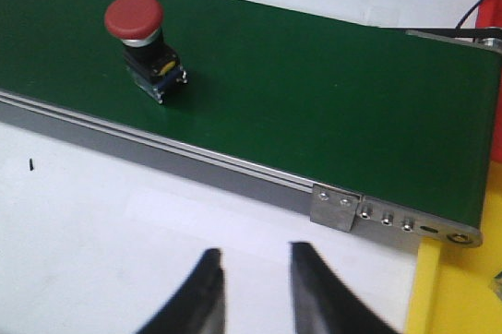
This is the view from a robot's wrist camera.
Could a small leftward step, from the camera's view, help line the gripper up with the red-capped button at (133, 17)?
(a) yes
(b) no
(a)
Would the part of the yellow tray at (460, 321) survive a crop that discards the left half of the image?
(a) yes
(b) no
(a)
